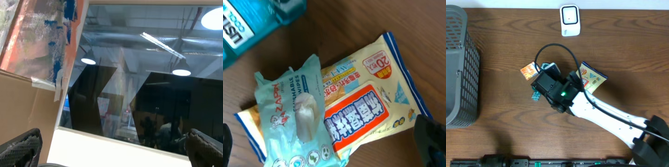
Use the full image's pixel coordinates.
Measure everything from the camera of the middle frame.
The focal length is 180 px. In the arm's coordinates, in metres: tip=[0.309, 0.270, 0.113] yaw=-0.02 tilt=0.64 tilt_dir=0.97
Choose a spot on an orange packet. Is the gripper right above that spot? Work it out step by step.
Orange packet: pixel (374, 109)
Spot straight below the gripper: (287, 116)
Offset right in the image ≈ 0.103 m
Offset up in the image ≈ 0.000 m
Image right, in the arm's axes = (cos(yaw), sin(yaw)) = (cos(-0.02), sin(-0.02)) = (1.000, -0.020)
Image up, in the arm's axes = (-sin(yaw), cos(yaw)) = (0.020, 1.000)
Move = offset right × image right + offset up × image up = 0.103 × (1.000, -0.020) + 0.000 × (0.020, 1.000) = (0.103, -0.002) m
Goal = tip + move = (0.309, 0.270) + (0.103, -0.002) = (0.412, 0.268) m
Distance to move = √(0.103² + (-0.002)²) = 0.103 m
Lined up (within 0.02 m)? 0.103 ≥ 0.02, so no
